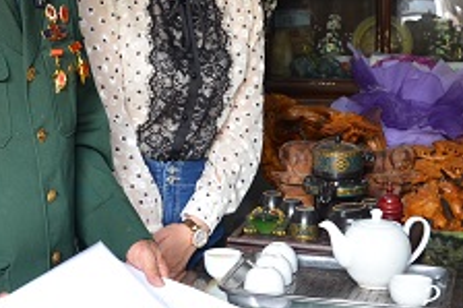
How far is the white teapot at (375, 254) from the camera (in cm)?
178.9
